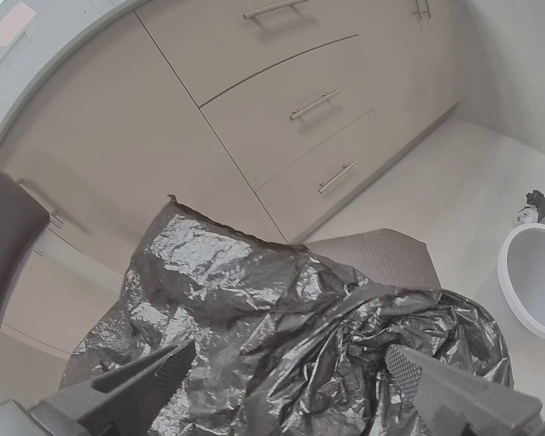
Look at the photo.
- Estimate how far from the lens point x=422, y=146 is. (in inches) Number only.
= 32.9
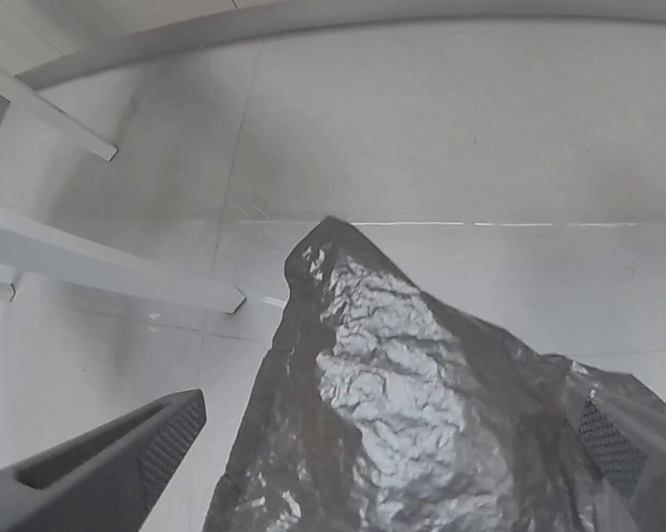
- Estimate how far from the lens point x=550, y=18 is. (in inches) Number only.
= 16.4
